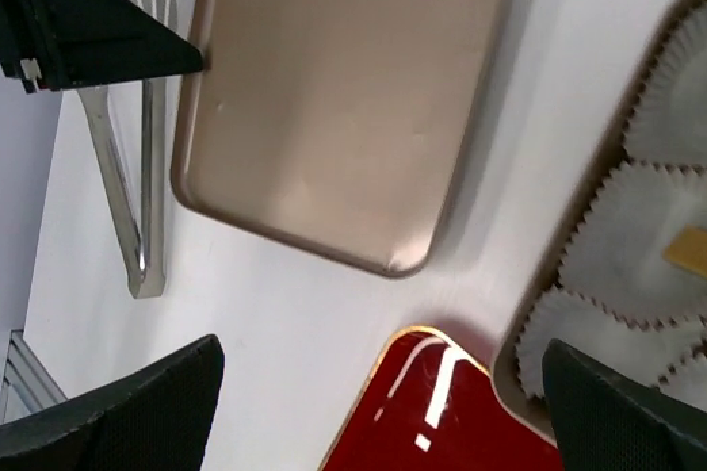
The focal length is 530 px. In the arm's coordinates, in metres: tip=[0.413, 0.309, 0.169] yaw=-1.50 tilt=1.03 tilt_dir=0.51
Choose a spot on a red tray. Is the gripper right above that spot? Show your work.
Red tray: pixel (430, 450)
Spot straight below the gripper: (535, 329)
Error right in the picture ≈ -0.077 m
Error up in the picture ≈ -0.077 m
Picture right, in the arm's axes = (cos(yaw), sin(yaw)) = (cos(-1.50), sin(-1.50)) = (0.071, -0.997)
Picture up, in the arm's axes = (-sin(yaw), cos(yaw)) = (0.997, 0.071)
Move = error right × picture right + error up × picture up = -0.077 × (0.071, -0.997) + (-0.077) × (0.997, 0.071) = (-0.082, 0.071) m
Goal = tip + move = (0.413, 0.309) + (-0.082, 0.071) = (0.331, 0.380) m
Length of the move = √((-0.082)² + 0.071²) = 0.108 m
Lined up (within 0.02 m)? 0.108 ≥ 0.02, so no
